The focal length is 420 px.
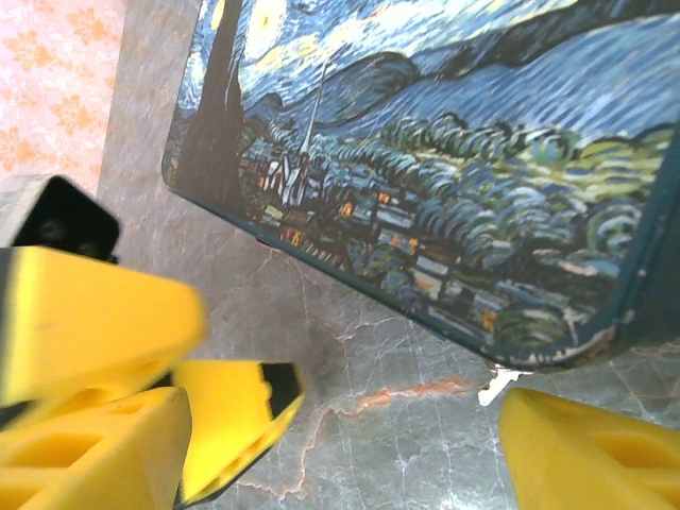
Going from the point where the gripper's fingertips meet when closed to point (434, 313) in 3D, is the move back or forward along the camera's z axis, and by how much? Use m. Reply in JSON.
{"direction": "back", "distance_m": 0.024}

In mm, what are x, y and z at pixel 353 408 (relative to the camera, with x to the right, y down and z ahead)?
(4, 67, 177)

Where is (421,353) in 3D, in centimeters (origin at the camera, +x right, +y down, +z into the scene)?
(2.9, 3.8, 15.7)

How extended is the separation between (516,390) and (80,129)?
0.713 metres

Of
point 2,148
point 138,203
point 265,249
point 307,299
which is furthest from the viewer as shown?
point 2,148

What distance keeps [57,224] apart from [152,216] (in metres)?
0.238

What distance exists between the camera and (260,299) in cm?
24.0

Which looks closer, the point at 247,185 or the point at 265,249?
the point at 247,185

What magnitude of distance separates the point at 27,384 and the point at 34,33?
0.714 meters

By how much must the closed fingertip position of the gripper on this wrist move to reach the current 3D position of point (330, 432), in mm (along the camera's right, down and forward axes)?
(-6, 46, 91)

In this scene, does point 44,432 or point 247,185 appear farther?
point 247,185

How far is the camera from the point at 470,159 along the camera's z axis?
6.8cm

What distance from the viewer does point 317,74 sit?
10.1cm

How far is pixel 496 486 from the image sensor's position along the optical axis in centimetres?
13.0

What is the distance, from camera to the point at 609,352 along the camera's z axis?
0.052 metres

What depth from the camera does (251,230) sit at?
0.377 feet

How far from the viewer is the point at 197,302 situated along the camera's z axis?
101 millimetres

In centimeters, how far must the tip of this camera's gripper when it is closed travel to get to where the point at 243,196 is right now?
6.5

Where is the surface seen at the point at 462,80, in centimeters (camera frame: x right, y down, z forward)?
(2.0, -2.9, 7.1)

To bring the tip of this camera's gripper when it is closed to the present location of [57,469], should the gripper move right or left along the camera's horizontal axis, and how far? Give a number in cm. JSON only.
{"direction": "left", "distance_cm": 4.3}

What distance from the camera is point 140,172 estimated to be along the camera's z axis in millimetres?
437

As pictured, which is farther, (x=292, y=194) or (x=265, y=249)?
(x=265, y=249)

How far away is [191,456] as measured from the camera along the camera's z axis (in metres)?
0.158

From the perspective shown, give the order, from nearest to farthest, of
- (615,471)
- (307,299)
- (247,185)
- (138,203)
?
1. (615,471)
2. (247,185)
3. (307,299)
4. (138,203)

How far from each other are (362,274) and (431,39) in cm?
4.6

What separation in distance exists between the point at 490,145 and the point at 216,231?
0.254 m

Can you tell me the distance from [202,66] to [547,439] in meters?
0.160
